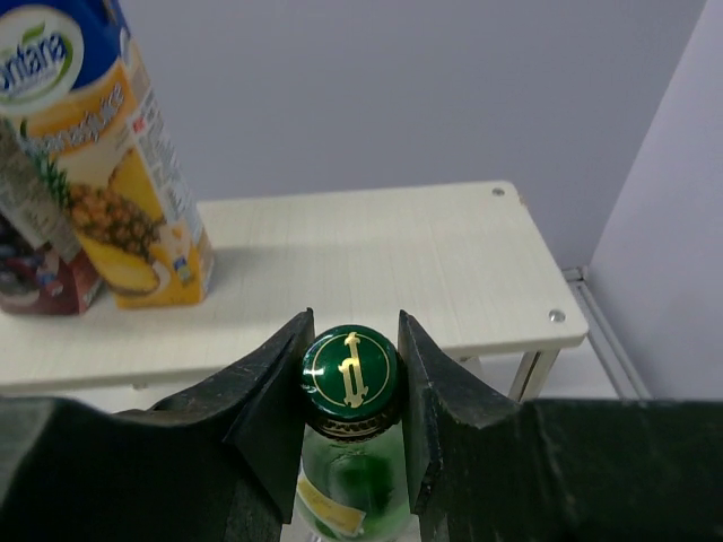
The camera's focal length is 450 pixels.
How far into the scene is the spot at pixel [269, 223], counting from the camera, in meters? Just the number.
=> 0.421
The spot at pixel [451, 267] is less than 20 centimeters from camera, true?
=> no
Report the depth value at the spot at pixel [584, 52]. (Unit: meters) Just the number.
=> 0.569
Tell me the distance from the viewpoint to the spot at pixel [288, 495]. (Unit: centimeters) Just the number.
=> 11.4
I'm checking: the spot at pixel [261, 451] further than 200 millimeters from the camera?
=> no
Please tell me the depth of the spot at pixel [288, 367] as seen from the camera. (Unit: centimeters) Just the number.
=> 11.1
